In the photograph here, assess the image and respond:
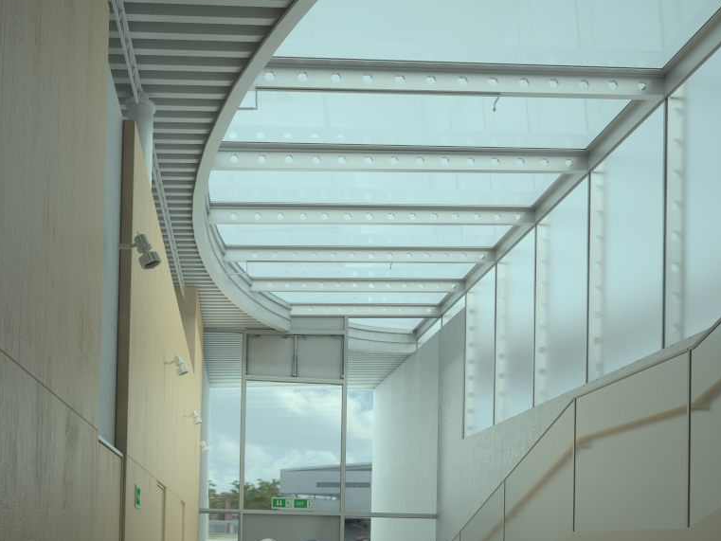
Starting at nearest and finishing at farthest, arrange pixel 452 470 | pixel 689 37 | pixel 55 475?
1. pixel 55 475
2. pixel 689 37
3. pixel 452 470

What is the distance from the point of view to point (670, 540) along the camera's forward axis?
4.40 m

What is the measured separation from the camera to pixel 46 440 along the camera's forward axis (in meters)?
2.76

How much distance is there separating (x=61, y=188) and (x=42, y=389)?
2.66 ft

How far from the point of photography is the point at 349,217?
39.5 ft

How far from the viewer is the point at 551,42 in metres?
8.19

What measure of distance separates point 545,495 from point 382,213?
603 centimetres

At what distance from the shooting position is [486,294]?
14.0 m

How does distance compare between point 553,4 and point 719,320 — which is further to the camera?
point 553,4

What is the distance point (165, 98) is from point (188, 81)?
1.52 feet

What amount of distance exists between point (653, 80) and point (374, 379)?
8700mm

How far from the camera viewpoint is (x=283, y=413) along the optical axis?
15700mm

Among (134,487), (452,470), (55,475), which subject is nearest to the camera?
(55,475)

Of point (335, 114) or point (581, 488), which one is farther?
point (335, 114)

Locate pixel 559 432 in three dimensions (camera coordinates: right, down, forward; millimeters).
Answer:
(1553, 1217, 6230)

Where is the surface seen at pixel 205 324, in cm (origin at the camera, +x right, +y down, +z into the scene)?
(-297, 100, 1577)

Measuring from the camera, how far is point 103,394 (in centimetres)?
444

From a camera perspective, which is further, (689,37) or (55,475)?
(689,37)

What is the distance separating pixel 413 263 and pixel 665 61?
6215 millimetres

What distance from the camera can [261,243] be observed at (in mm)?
12930

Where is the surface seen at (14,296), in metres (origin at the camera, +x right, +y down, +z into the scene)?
(-1.02, 0.07, 2.45)

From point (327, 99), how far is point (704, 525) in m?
6.00

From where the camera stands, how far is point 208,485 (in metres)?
15.0
